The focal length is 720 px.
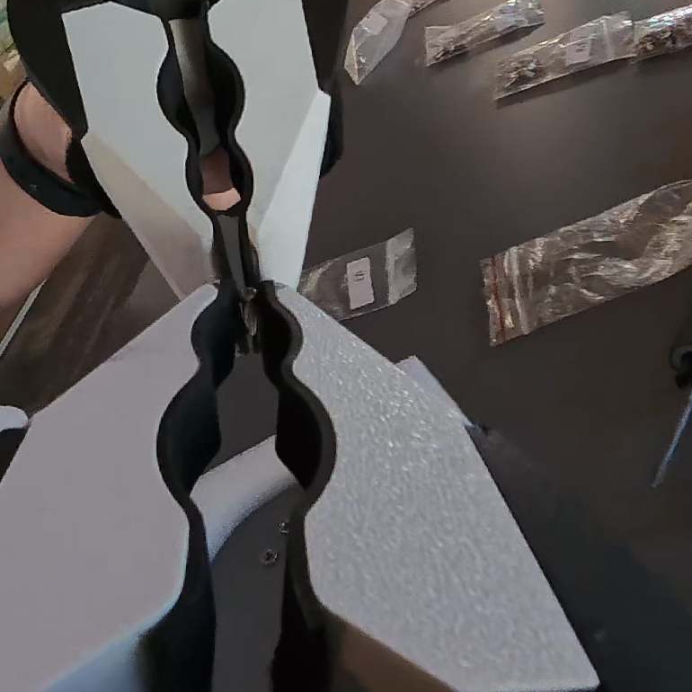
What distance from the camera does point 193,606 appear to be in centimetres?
7.1

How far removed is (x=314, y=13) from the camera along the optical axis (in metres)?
0.186

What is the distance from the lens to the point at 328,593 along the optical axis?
0.073 metres

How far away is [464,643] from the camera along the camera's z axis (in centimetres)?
7.0

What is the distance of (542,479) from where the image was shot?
91 mm
